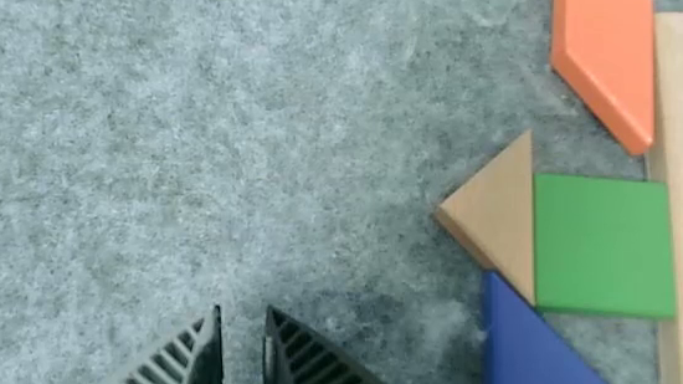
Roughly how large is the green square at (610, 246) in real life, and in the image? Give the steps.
True span ≈ 3.5 cm
Edges: (534, 246), (671, 246)
Span in the image = 671 − 534 = 137 px
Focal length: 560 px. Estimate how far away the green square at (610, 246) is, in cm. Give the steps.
Distance from the camera = focal length × true span ÷ span in the image = 560 × 3.5 ÷ 137 = 14.3 cm
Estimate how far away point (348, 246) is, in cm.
15.5
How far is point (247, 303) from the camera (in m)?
0.153
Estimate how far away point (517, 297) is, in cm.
14.1
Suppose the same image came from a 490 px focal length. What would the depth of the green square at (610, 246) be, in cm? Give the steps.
Distance from the camera = focal length × true span ÷ span in the image = 490 × 3.5 ÷ 137 = 12.5 cm
